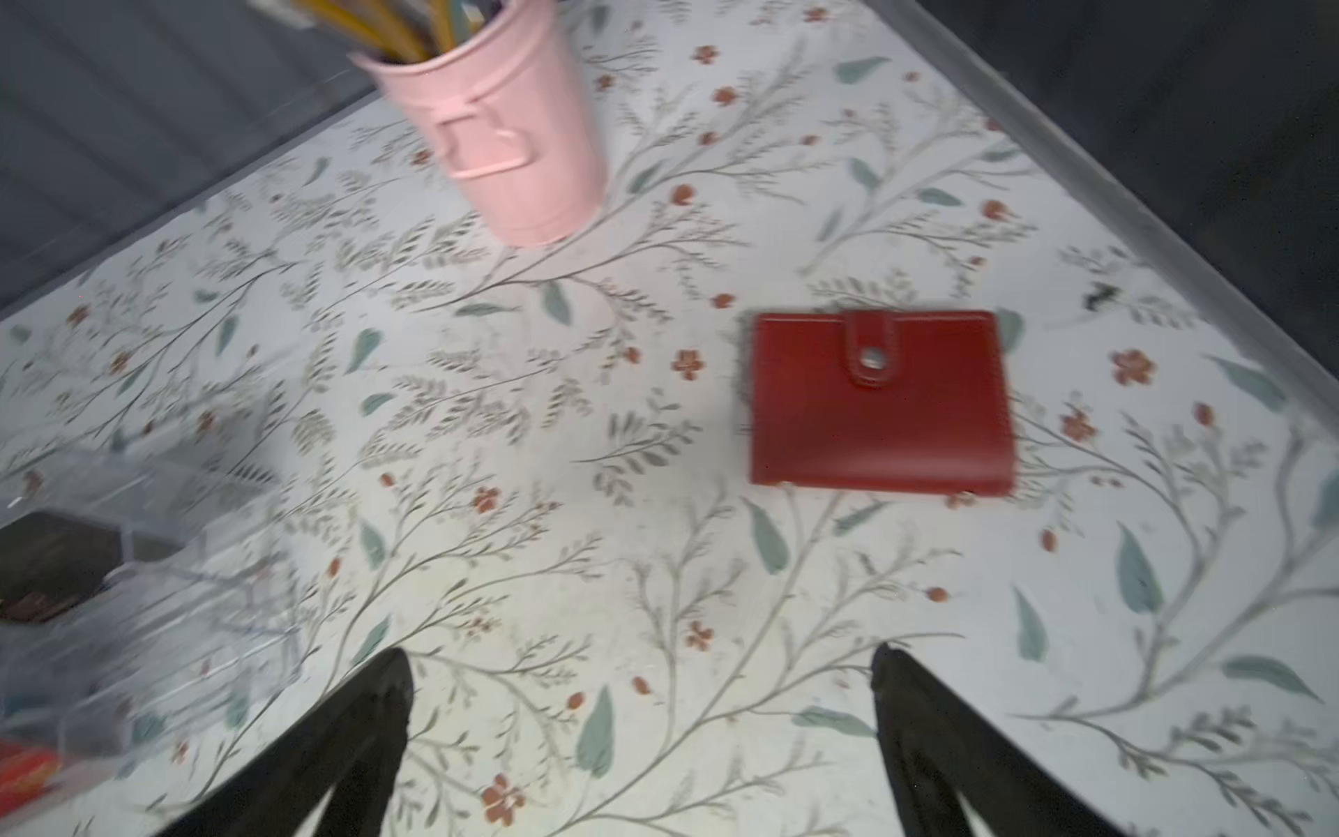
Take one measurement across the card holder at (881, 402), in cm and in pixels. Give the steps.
Physical size ≈ 7.7 cm
Opposite edges: (881, 491), (883, 309)
Apparent size = √((883 − 881)² + (491 − 309)²) = 182 px
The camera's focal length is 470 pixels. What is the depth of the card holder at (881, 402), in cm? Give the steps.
Depth = focal length × physical size ÷ apparent size = 470 × 7.7 ÷ 182 = 19.9 cm
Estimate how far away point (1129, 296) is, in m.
0.218
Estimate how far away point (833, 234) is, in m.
0.258
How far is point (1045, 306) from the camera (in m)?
0.224
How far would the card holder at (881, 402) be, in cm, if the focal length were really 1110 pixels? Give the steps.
Depth = focal length × physical size ÷ apparent size = 1110 × 7.7 ÷ 182 = 47.0 cm
